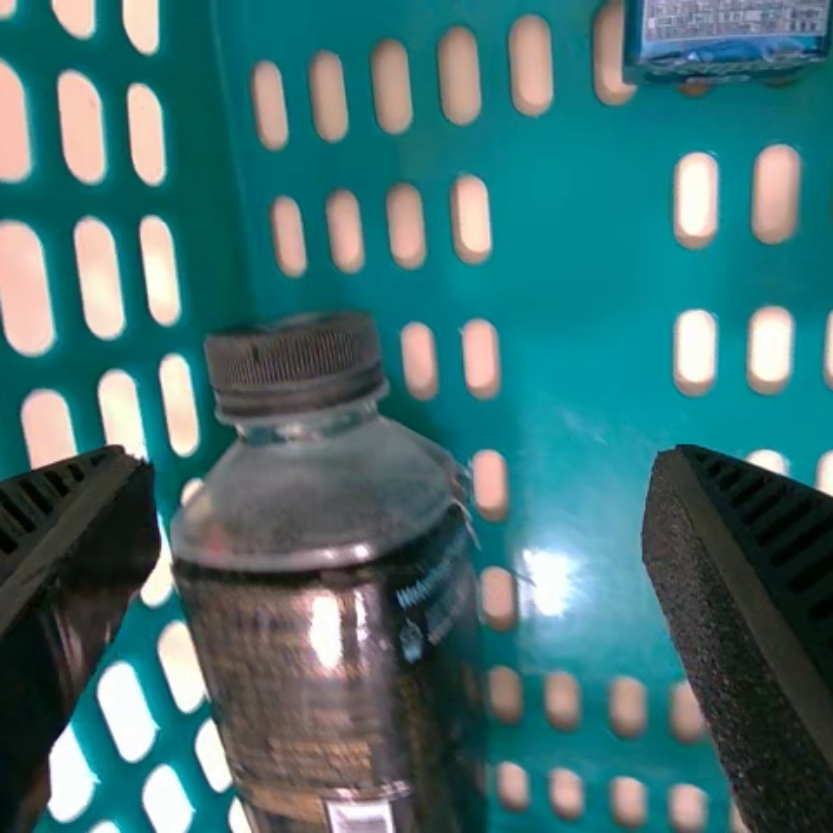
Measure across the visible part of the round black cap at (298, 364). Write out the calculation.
Actual span ≈ 3.9 cm
Opposite edges: (210, 382), (379, 349)
Span in the image = √((379 - 210)² + (382 - 349)²) = 172 px
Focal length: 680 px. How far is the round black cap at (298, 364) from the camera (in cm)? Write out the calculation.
Distance from the camera = focal length × actual span / span in the image = 680 × 3.9 / 172 = 15.4 cm
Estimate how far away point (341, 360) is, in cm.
14.9
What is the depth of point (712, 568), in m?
0.09
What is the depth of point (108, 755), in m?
0.16
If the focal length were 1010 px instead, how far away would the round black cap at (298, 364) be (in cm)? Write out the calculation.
Distance from the camera = focal length × actual span / span in the image = 1010 × 3.9 / 172 = 22.9 cm
